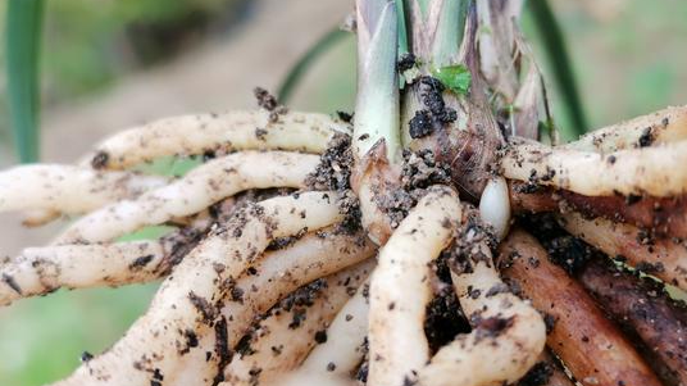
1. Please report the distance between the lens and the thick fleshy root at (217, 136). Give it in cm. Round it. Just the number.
20
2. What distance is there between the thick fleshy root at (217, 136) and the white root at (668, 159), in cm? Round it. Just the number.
8
